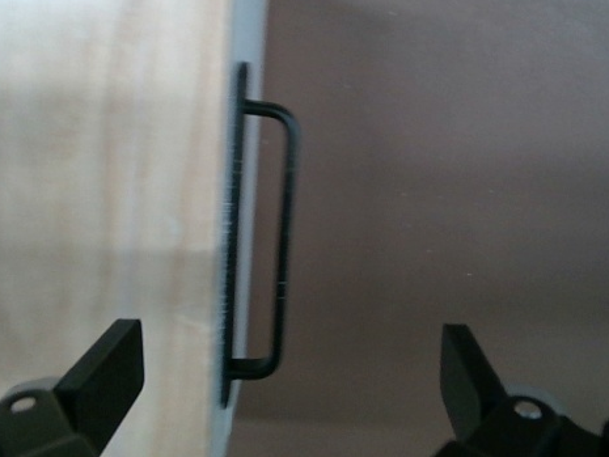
[request] What would it take, sideways and vertically, for the arm to point at the handle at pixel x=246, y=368?
Options: right: 3.8 cm; up: 7.7 cm | left: 3.8 cm; down: 7.7 cm | left: 3.8 cm; up: 7.7 cm | right: 3.8 cm; down: 7.7 cm
[reply] left: 3.8 cm; down: 7.7 cm
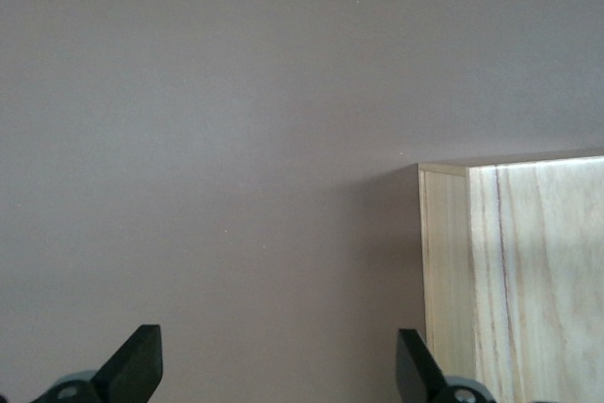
[request] What would it take, sideways and vertically, for the arm to point at the block?
Options: right: 24.3 cm; up: 0.6 cm | left: 24.3 cm; up: 0.6 cm
[reply] right: 24.3 cm; up: 0.6 cm
